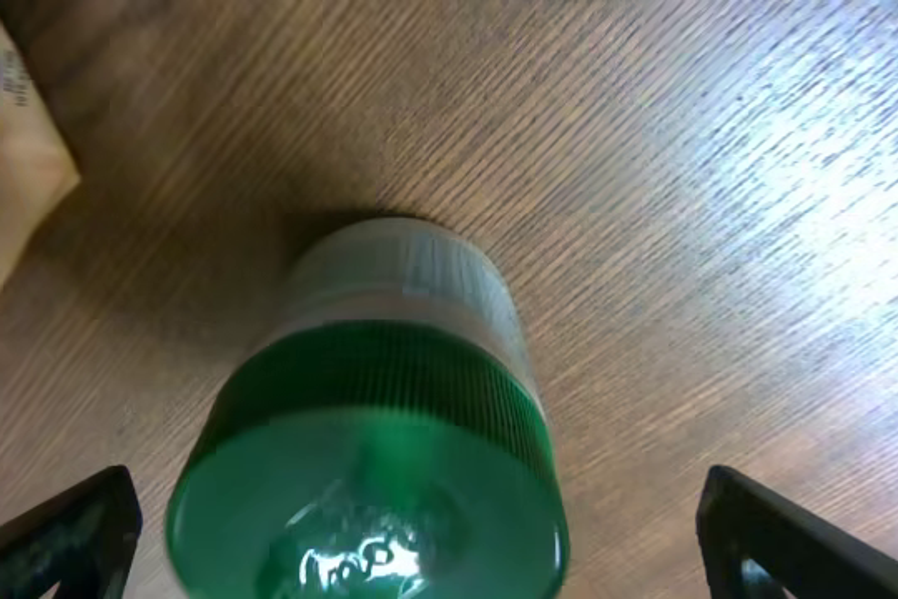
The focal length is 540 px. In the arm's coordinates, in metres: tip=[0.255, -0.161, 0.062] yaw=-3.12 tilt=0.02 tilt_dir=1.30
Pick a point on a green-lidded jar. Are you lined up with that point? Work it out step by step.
Green-lidded jar: pixel (368, 490)
Going straight down, the gripper lands at: (423, 495)
Offset right in the image ≈ -0.008 m
Offset up in the image ≈ 0.013 m
Image right, in the arm's axes = (cos(yaw), sin(yaw)) = (cos(-3.12), sin(-3.12)) = (-1.000, -0.022)
Image up, in the arm's axes = (-sin(yaw), cos(yaw)) = (0.022, -1.000)
Move = offset right × image right + offset up × image up = -0.008 × (-1.000, -0.022) + 0.013 × (0.022, -1.000) = (0.008, -0.013) m
Goal = tip + move = (0.255, -0.161) + (0.008, -0.013) = (0.263, -0.174) m
Length of the move = √(0.008² + (-0.013)²) = 0.015 m
Lined up (within 0.02 m)? 0.015 < 0.02, so yes
